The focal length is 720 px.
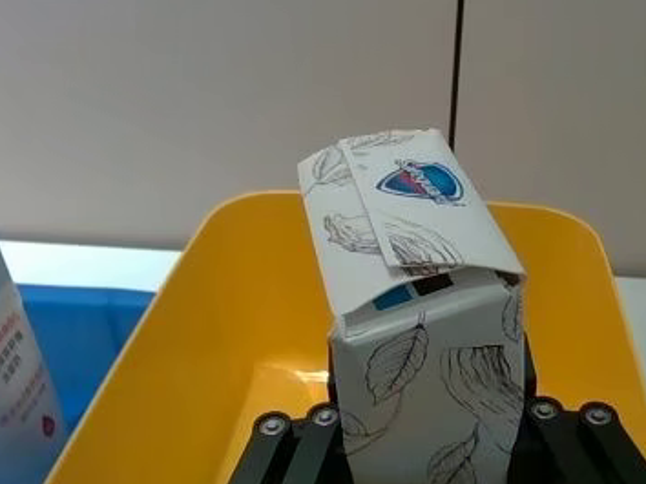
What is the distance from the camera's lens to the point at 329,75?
0.45 m

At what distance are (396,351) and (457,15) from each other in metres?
0.33

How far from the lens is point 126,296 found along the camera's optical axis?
39.2 cm

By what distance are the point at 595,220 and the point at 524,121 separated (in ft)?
0.30

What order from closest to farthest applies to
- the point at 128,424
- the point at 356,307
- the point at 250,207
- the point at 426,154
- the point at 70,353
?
the point at 356,307
the point at 426,154
the point at 128,424
the point at 250,207
the point at 70,353

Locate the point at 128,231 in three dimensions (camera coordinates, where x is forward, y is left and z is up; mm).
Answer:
(553, 143, 8)

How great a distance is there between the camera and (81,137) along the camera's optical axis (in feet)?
1.67

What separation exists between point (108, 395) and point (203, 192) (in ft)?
0.86

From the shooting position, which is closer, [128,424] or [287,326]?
[128,424]

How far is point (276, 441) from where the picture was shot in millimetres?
150

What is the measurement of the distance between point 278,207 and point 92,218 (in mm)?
228

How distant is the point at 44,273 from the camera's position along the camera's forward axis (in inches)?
21.09

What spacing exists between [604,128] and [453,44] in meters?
0.11

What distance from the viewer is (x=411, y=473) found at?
5.55 inches

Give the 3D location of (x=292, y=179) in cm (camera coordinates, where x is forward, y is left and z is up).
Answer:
(50.2, 2.0, 4.2)

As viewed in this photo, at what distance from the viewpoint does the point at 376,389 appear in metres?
0.13

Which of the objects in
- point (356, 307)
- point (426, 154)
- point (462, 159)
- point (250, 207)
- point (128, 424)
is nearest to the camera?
point (356, 307)

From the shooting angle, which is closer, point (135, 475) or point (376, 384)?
point (376, 384)

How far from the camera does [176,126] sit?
492 millimetres

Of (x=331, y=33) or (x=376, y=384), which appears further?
(x=331, y=33)

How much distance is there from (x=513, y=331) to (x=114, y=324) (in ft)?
1.00

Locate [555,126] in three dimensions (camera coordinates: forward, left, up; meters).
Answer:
(0.443, -0.147, 0.073)

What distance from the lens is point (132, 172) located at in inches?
20.52
